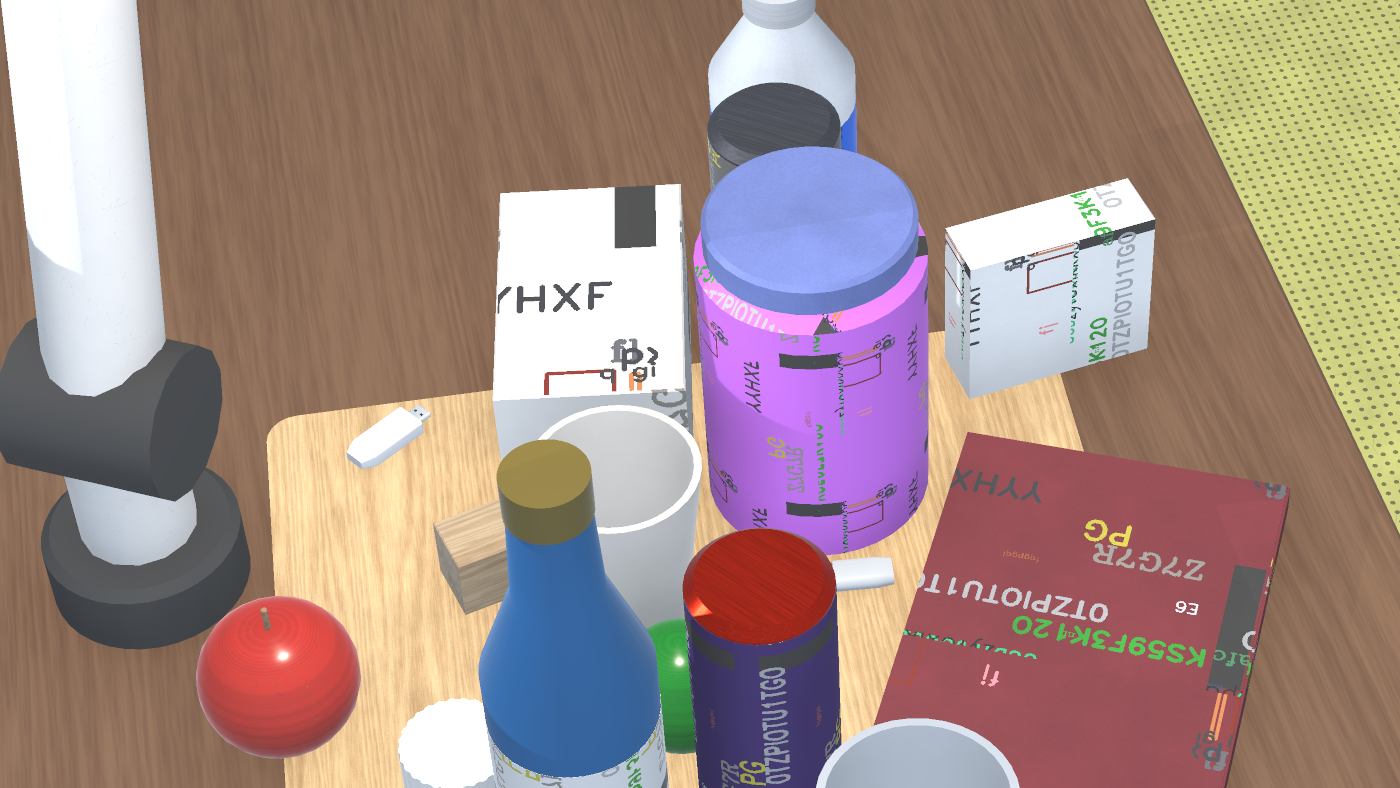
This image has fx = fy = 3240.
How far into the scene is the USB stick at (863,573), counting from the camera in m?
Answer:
Approx. 1.28 meters.
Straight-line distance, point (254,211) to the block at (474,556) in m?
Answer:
Approx. 0.27 meters.
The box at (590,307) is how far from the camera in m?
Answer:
Approx. 1.30 meters.
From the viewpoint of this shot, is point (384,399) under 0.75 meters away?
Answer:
No.
